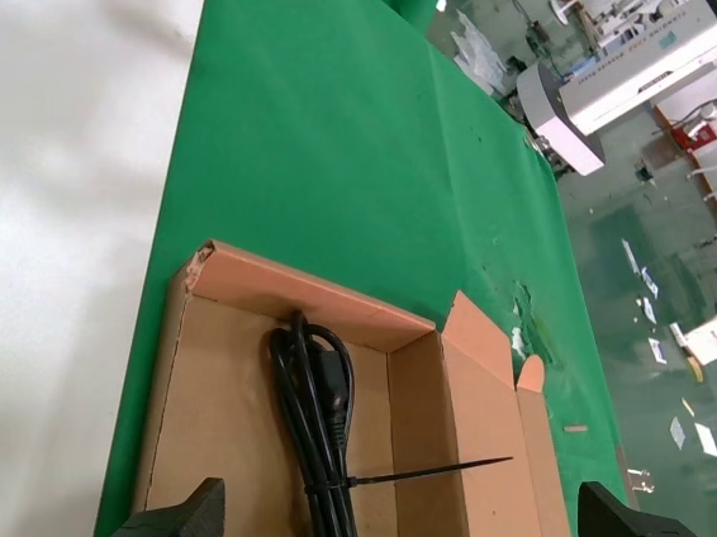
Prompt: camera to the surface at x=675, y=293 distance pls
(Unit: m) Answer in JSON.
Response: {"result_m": 3.71}

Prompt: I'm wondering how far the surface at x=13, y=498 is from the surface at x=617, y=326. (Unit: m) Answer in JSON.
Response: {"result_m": 3.08}

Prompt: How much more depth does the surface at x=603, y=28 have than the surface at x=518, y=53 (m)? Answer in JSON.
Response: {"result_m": 1.33}

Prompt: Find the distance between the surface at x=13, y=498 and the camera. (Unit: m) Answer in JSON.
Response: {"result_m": 0.19}

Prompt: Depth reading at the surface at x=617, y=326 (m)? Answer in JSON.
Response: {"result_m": 2.80}

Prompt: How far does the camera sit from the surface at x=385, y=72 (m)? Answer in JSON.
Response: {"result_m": 0.56}

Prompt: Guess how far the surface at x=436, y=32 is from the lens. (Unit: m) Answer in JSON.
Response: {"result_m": 2.73}

